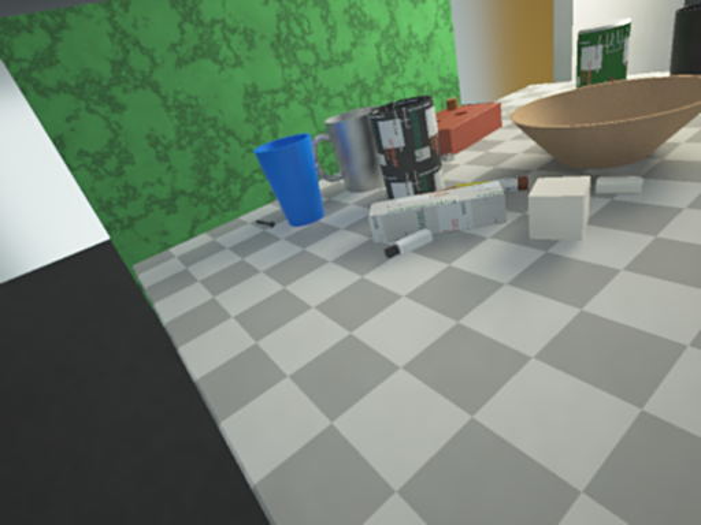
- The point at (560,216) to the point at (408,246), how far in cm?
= 12.4
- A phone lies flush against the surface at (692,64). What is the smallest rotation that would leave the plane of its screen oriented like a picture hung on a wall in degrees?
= 2
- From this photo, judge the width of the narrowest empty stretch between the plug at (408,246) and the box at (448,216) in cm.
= 0.7
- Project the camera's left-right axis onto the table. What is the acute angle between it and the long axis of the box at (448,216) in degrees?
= 9
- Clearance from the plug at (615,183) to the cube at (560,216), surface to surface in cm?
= 5.0
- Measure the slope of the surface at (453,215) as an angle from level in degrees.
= 90
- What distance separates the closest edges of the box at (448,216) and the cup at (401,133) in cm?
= 5.6
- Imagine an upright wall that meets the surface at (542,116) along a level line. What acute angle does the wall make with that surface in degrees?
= 40
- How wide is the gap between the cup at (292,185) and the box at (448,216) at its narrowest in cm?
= 9.4
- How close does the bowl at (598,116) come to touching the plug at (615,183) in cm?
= 3.5
